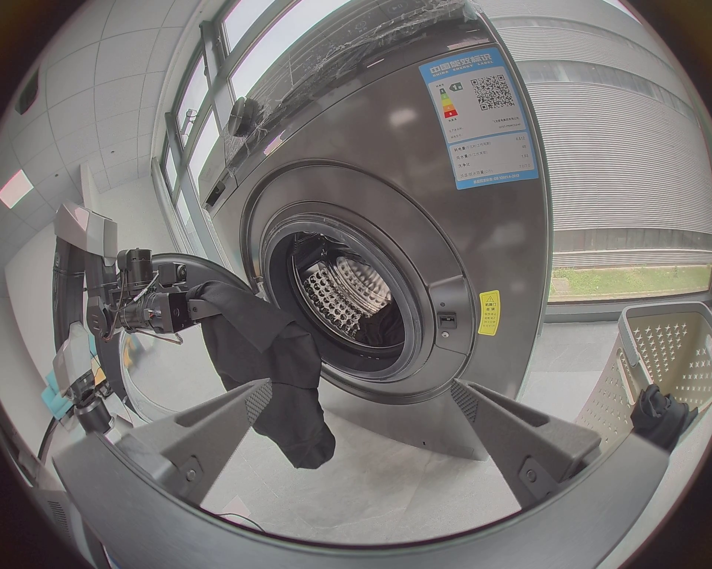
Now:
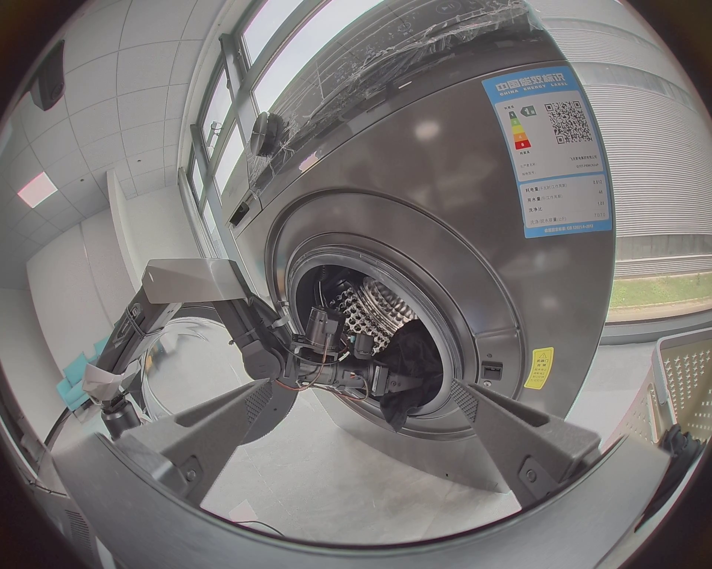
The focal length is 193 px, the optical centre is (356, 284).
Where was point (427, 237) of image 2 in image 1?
[379, 197]
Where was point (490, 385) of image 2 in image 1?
[448, 335]
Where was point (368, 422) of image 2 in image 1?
[345, 396]
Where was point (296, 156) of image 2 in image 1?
[269, 134]
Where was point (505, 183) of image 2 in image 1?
[439, 147]
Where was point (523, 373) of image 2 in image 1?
[475, 319]
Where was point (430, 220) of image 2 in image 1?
[380, 183]
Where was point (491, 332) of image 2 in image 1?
[441, 281]
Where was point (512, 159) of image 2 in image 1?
[442, 126]
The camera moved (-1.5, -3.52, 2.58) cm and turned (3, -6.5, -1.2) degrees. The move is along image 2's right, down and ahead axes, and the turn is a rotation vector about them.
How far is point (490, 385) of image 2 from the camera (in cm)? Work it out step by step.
Same point in image 1: (448, 335)
Lens distortion: too large to triangulate
Estimated depth ≈ 17.0 cm
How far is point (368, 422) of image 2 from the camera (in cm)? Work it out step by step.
Same point in image 1: (345, 396)
Lens distortion: too large to triangulate
Estimated depth ≈ 40.6 cm
